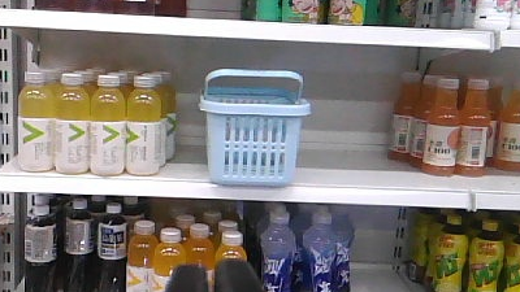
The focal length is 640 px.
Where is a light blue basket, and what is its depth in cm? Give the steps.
Pixel: (254, 126)
Opposite edges: (206, 127), (300, 127)
Span in the image = 300 − 206 = 94 px
True span ≈ 16.5 cm
Distance from the camera = focal length × true span ÷ span in the image = 640 × 16.5 ÷ 94 = 112.3 cm
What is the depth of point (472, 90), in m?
1.277
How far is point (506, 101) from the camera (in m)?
1.373
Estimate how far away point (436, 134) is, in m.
1.274
